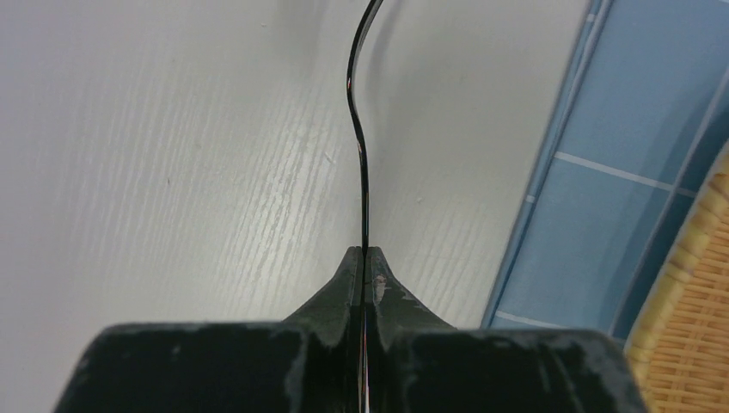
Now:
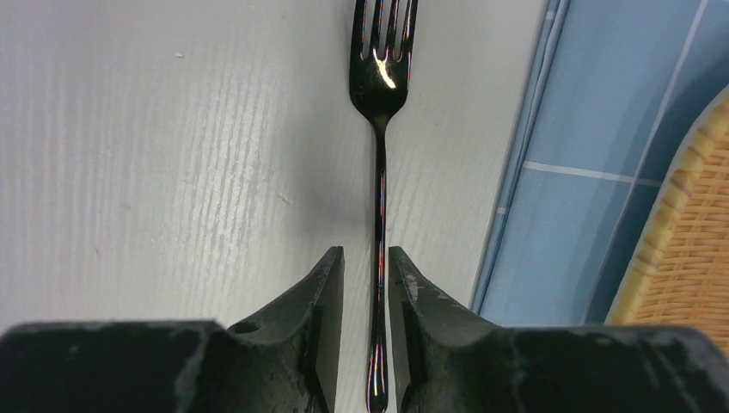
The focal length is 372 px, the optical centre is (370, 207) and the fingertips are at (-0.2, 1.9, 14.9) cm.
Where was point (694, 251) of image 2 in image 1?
out of view
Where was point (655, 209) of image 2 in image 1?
[691, 213]
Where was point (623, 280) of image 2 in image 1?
[654, 285]
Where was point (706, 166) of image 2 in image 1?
out of view
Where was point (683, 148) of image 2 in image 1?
[721, 156]
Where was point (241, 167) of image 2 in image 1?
[296, 124]
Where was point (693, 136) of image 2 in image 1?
out of view
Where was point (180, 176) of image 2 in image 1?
[245, 125]
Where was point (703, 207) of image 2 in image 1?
out of view
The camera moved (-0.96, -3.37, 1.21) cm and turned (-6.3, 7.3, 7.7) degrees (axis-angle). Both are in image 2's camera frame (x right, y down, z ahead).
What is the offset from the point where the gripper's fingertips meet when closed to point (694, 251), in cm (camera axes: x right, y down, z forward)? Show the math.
Same point in image 1: out of view, so can't triangulate
Depth ≈ 18.3 cm
Right of the camera ≈ 16.1 cm
Down from the camera ≈ 2.2 cm
From the fingertips = (right, down, depth) - fingertips = (16.1, 2.2, 18.3) - (-0.2, 1.9, 14.9) = (16.3, 0.3, 3.4) cm
Would the fingertips close on that exact spot? no
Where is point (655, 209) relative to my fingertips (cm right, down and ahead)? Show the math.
Same point in image 1: (691, 213)
Lens distortion: small
Without the rotation = (691, 213) rotated by (6.3, -7.3, -7.7) degrees = (614, 137)
Disparity in y = 137 - 209 = -72 px
Pixels from centre = 137 - 207 = -70 px
Depth = (focal length * move down - pixels from centre * move ahead) / disparity = (372 * (-3.37) - (-70) * 1.21) / (-72) = (-1253.64 - (-84.7)) / (-72) = -1168.94 / (-72) = 16.2 cm
Right of the camera ≈ 12.6 cm
Down from the camera ≈ 0.1 cm
From the fingertips = (right, down, depth) - fingertips = (12.6, 0.1, 16.2) - (-0.2, 1.9, 14.9) = (12.8, -1.8, 1.3) cm
Would the fingertips close on that exact spot? no
